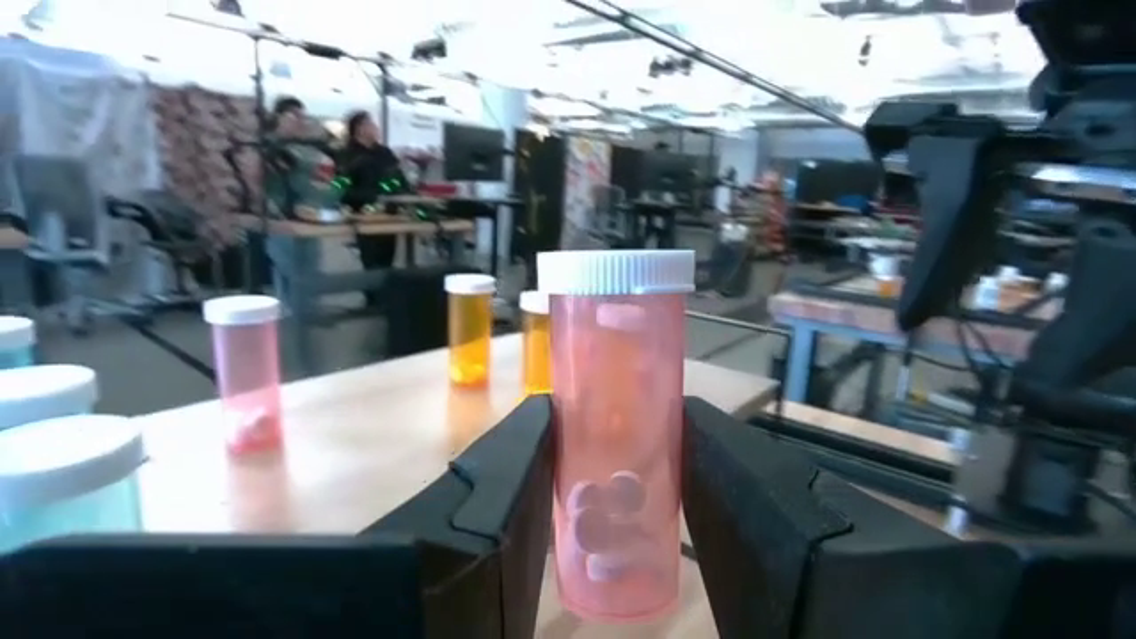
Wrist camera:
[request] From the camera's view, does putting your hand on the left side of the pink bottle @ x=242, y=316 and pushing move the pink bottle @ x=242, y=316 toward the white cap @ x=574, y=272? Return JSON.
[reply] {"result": "yes"}
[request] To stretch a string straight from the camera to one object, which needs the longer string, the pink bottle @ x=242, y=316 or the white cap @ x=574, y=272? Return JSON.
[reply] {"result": "the pink bottle"}
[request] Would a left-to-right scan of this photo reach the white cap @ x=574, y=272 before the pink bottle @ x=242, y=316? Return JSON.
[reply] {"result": "no"}
